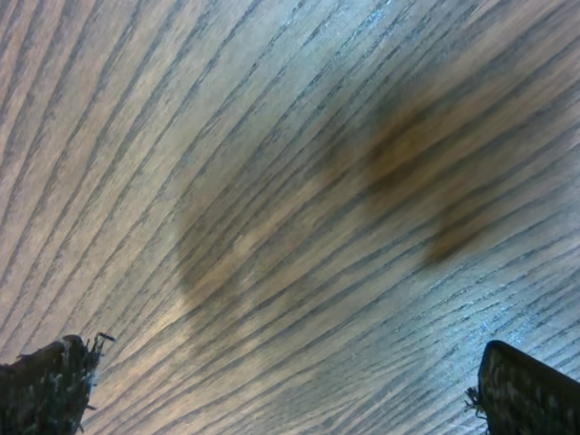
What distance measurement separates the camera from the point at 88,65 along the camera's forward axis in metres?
0.13

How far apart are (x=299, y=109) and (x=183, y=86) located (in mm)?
38

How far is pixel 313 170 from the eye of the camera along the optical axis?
12.2cm

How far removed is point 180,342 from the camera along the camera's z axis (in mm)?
155

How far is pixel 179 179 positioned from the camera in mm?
133

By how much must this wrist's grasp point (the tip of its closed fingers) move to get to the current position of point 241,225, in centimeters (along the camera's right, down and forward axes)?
(-1.7, -3.2, 3.8)

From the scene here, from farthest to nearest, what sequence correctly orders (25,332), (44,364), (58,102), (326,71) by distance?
(25,332)
(58,102)
(326,71)
(44,364)

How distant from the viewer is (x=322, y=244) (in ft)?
0.42

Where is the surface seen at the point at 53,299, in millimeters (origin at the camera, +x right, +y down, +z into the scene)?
(-99, 34, 163)

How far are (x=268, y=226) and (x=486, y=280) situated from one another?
70 millimetres

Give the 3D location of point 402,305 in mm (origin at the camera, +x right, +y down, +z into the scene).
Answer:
(37, 29, 129)

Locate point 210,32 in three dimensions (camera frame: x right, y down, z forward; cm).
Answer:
(-2.3, -5.5, 11.6)

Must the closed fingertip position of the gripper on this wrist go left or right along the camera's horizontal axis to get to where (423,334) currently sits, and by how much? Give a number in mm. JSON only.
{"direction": "right", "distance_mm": 44}

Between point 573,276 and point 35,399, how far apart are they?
0.451 feet

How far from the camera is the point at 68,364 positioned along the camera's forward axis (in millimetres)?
82

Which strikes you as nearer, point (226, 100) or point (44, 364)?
point (44, 364)

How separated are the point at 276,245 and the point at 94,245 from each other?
0.237 feet

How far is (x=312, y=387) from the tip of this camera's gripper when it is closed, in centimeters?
6.1

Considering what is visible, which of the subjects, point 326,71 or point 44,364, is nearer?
point 44,364

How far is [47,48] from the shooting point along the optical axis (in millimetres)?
129

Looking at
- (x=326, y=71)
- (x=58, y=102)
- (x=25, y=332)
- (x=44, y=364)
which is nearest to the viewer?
(x=44, y=364)

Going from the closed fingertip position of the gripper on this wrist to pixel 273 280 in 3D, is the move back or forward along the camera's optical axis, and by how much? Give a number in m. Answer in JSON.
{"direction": "forward", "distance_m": 0.042}

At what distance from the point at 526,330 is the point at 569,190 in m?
0.05

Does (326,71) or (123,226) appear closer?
(326,71)

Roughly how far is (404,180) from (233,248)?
0.06 meters

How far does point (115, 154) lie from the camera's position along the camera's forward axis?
136mm

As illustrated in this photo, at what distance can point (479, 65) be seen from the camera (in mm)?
103
